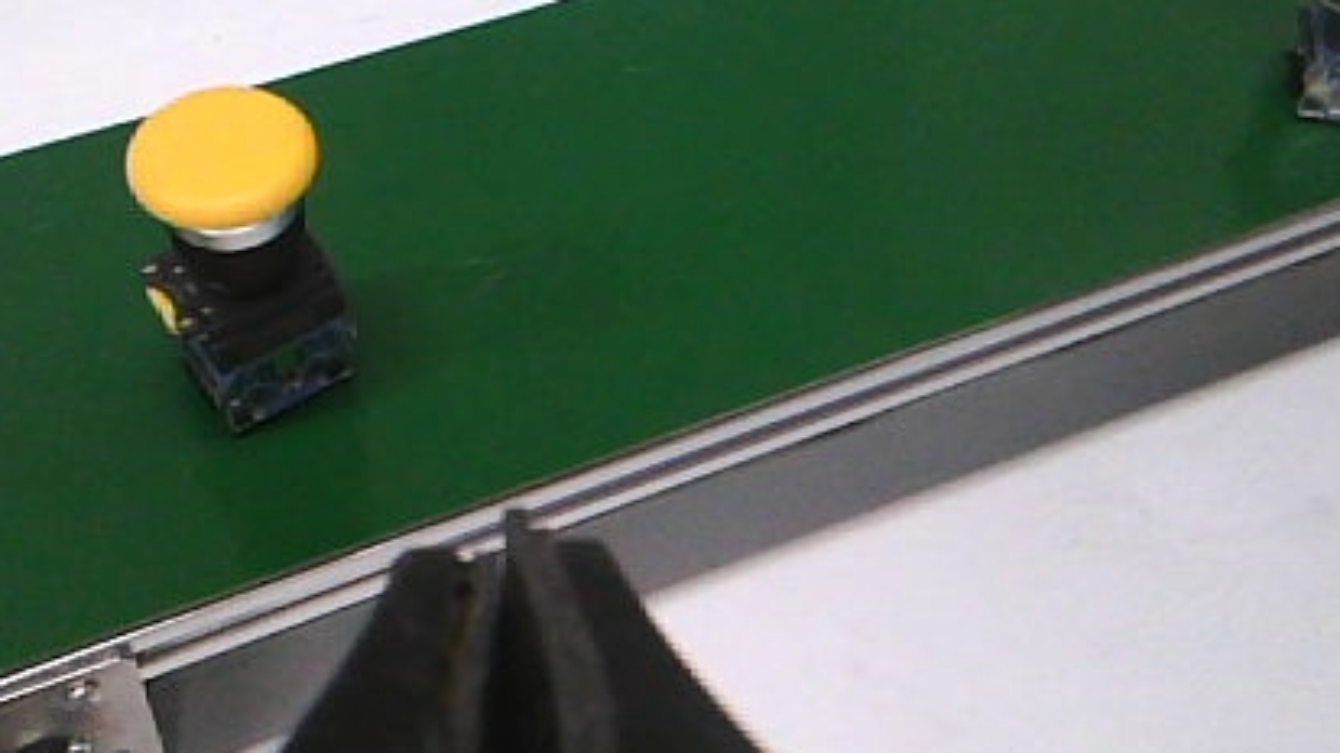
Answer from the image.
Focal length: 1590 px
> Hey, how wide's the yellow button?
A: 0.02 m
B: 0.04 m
B
